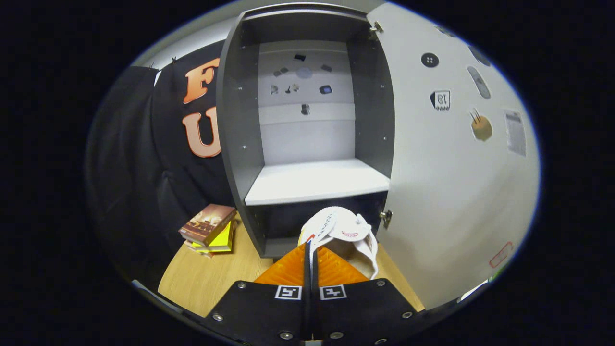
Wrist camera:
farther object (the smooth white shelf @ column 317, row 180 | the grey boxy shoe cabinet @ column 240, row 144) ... the smooth white shelf
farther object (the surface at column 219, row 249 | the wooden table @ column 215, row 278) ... the surface at column 219, row 249
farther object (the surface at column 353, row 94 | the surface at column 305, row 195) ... the surface at column 353, row 94
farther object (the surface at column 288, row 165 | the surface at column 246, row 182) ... the surface at column 288, row 165
